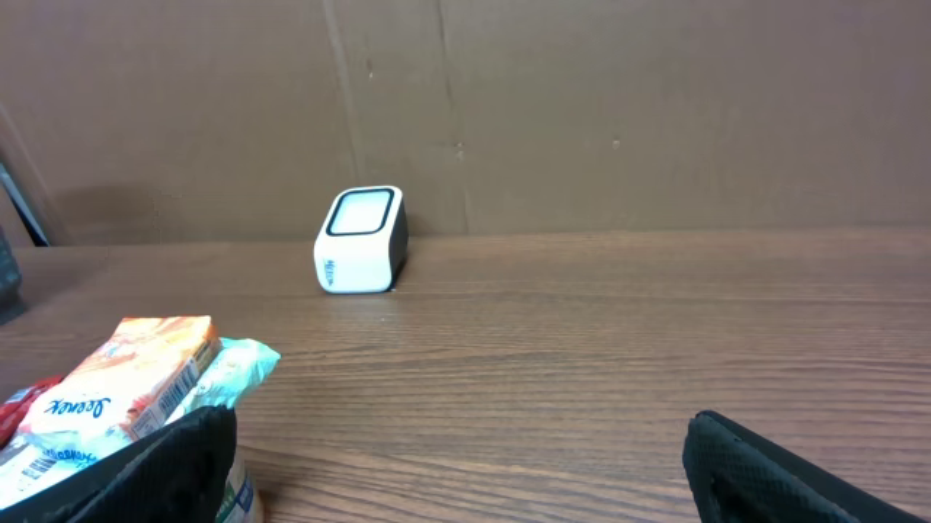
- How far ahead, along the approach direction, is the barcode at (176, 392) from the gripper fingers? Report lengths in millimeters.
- Around 108 millimeters
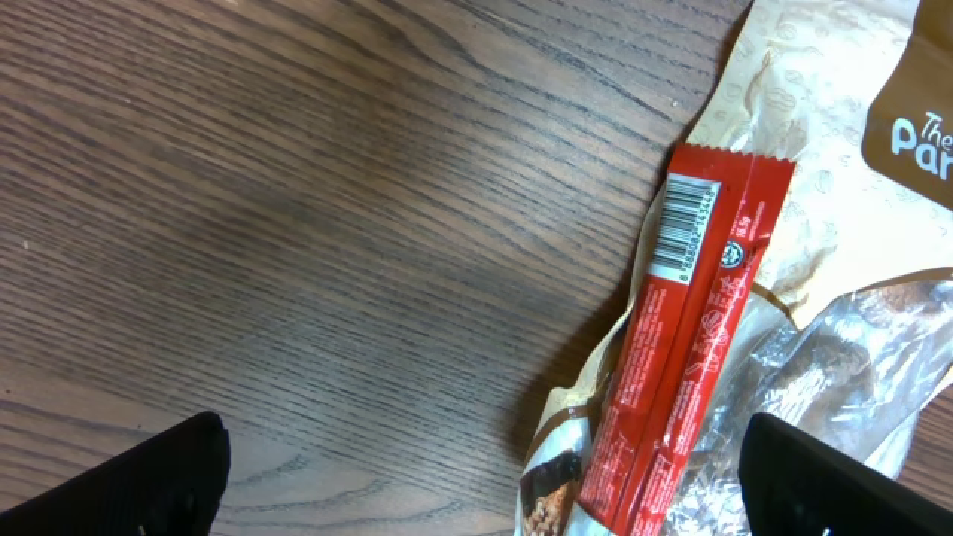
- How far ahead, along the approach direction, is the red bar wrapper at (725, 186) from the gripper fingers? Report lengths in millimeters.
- Around 69 millimeters
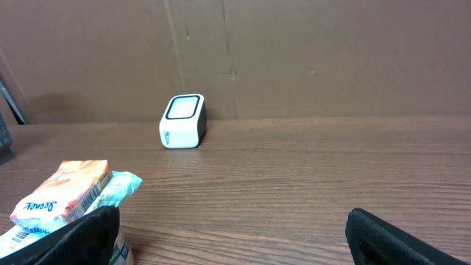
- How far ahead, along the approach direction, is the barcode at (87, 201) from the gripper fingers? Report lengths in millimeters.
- Around 104 millimeters
